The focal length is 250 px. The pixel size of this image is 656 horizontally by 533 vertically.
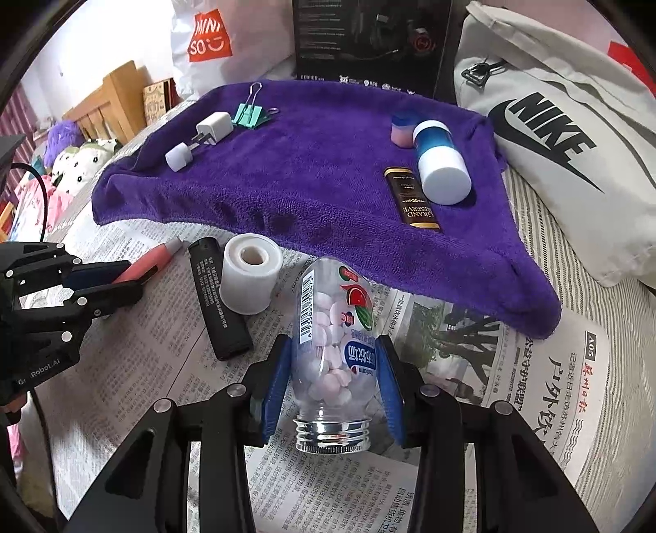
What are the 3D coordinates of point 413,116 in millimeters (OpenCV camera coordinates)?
(69, -141, 177)

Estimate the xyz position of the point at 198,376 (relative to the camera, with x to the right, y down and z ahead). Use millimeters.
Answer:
(-72, 52, 113)

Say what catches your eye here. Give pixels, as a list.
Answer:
- clear candy bottle (334, 328)

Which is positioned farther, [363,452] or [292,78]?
[292,78]

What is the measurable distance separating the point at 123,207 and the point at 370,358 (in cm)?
24.6

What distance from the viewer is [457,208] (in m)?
0.164

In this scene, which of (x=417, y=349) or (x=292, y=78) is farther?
(x=292, y=78)

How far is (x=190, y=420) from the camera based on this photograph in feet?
0.203

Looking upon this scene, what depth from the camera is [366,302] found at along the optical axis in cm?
10.9

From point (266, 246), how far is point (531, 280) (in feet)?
0.444

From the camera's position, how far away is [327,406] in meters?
0.082

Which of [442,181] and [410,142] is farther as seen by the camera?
[410,142]

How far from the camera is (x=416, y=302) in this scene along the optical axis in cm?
13.4

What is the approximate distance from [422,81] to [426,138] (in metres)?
0.170

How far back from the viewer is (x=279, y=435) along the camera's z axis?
0.101 meters

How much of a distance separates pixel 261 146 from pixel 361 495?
26.4cm

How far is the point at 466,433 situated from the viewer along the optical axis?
0.061 m

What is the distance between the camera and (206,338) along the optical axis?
124mm
